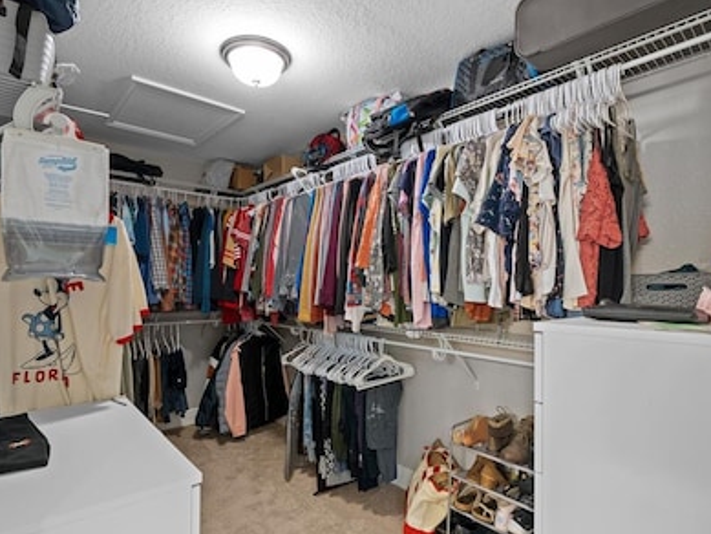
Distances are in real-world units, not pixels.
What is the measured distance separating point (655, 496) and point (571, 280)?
2.43 ft

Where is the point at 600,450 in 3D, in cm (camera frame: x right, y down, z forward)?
(57, 43, 100)

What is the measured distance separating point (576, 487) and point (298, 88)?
7.18 ft

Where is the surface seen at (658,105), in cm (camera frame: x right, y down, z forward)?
(113, -60, 164)

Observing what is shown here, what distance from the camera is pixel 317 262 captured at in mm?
2399

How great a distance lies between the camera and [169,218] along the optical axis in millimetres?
2988

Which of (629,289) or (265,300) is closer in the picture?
(629,289)

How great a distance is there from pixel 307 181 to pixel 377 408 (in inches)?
56.4

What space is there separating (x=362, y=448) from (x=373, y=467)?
0.13 m

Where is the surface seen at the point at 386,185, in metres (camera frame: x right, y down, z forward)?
(0.15, -0.39, 2.09)

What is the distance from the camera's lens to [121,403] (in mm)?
1237

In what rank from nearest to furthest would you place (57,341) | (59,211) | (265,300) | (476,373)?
(59,211)
(57,341)
(476,373)
(265,300)

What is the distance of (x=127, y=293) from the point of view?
129cm

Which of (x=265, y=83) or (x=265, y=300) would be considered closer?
(x=265, y=83)

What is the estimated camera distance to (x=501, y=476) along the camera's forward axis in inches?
73.0

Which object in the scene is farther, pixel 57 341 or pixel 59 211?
pixel 57 341

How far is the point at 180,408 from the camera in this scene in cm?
307

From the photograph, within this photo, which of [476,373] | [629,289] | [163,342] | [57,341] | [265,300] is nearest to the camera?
[57,341]

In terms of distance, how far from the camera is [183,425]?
132 inches

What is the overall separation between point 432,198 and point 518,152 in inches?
15.5

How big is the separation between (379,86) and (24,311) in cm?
194

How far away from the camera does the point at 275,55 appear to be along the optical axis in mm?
1946

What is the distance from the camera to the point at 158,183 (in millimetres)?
3371
